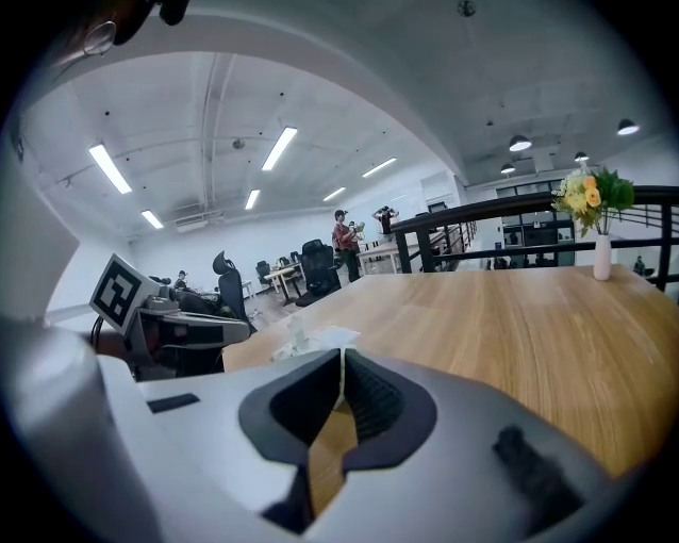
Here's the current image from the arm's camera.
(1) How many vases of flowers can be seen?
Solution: There is one vase of flowers.
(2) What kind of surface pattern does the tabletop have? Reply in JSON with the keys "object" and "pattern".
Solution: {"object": "tabletop", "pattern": "wood grain"}
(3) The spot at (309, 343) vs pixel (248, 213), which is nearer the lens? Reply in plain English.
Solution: Looking at the spot at (309, 343) and pixel (248, 213), what sits nearer the lens is the spot at (309, 343).
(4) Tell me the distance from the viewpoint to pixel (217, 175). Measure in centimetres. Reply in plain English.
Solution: The scene depth at pixel (217, 175) is 317 centimeters.
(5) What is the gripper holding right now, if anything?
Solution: Nothing, it's empty.
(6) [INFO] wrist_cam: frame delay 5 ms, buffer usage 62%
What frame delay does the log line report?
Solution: The log line reports a frame delay of 5 ms.
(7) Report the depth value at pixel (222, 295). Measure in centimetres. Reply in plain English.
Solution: Pixel (222, 295) is at a depth of 125 centimeters.
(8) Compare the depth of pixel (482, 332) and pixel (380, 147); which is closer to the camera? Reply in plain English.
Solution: In this photo, of pixel (482, 332) and pixel (380, 147), the one closer to the camera is pixel (482, 332).
